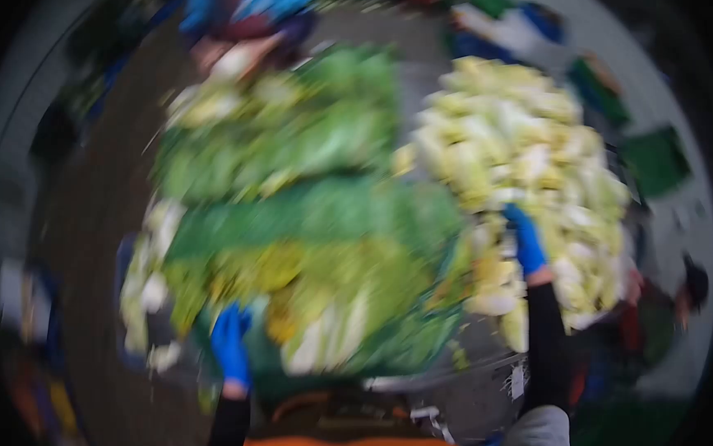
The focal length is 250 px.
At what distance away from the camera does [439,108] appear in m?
0.717

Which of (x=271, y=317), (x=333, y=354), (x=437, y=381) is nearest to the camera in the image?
(x=333, y=354)

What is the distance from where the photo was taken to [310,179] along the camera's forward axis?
58.0 centimetres

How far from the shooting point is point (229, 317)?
38.0 cm

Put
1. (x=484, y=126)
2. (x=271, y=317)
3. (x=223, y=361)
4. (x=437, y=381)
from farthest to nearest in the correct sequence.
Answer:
(x=484, y=126) > (x=437, y=381) > (x=271, y=317) > (x=223, y=361)

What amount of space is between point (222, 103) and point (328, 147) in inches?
17.78

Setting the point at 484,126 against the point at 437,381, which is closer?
the point at 437,381

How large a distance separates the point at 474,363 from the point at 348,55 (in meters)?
1.040

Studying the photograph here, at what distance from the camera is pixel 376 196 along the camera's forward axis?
1.834 feet

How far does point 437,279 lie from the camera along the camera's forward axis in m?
0.496

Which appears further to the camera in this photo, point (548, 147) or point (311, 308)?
point (548, 147)

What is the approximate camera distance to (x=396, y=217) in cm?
54.0

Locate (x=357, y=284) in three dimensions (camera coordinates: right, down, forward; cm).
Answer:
(0.1, 12.5, 50.7)

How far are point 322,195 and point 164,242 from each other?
19.70 inches

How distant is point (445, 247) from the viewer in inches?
20.88

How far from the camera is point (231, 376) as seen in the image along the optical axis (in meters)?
0.330

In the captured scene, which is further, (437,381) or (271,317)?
(437,381)

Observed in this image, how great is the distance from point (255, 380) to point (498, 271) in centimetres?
69.5

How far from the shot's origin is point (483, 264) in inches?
24.61

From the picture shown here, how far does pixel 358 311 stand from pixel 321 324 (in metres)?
0.103

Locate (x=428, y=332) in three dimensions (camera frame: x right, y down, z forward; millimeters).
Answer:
(153, 233, 485)

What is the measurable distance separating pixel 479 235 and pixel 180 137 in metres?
0.952

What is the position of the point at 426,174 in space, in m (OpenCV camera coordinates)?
(0.205, -0.139, 0.706)
